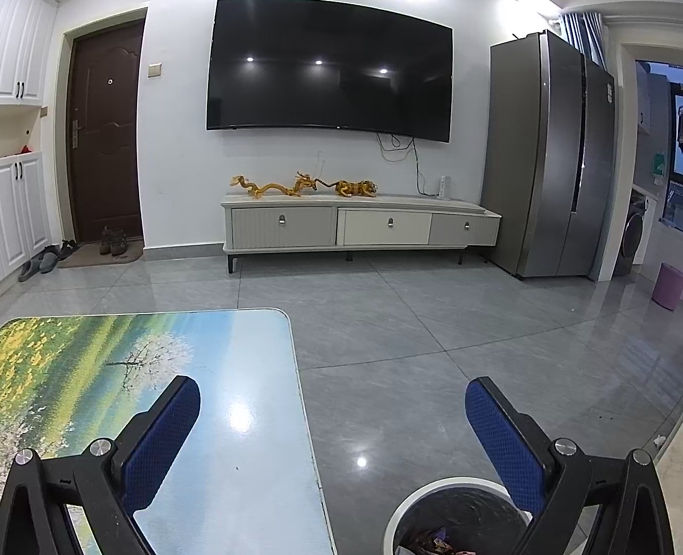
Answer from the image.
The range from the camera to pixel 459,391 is 0.98 m.
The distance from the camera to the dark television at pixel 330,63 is 1.61 m.
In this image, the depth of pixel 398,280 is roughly 1.82 m.
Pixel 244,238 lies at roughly 1.70 m from the camera.
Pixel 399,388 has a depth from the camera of 0.99 m.
